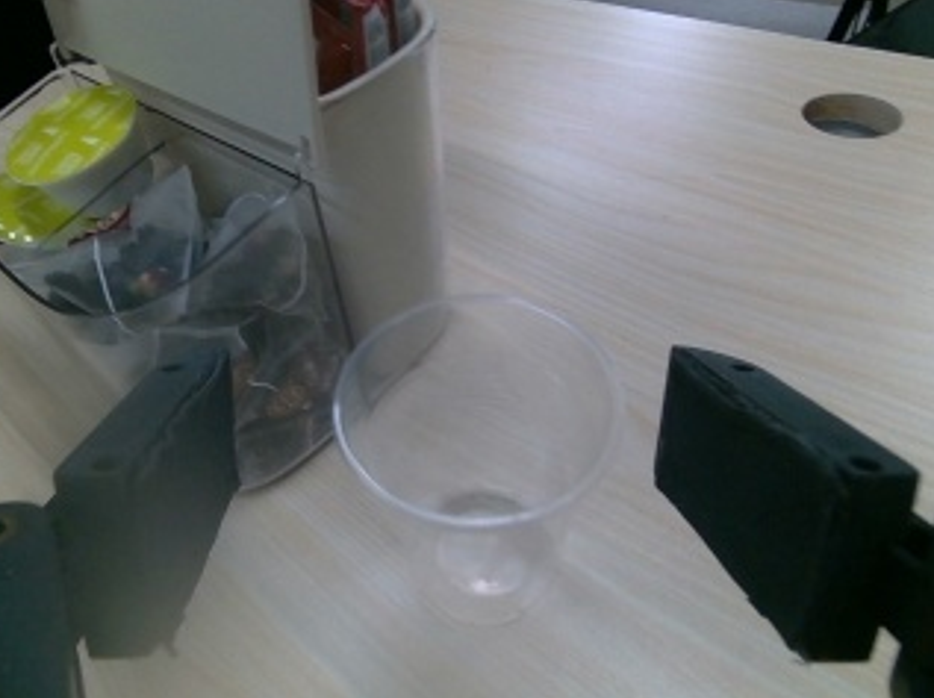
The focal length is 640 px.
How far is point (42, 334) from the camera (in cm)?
33.6
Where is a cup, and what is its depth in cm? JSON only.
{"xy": [484, 346], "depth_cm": 19.3}
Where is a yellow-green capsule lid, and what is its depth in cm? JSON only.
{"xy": [72, 134], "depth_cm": 23.4}
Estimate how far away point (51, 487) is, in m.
0.27
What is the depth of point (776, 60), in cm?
41.5
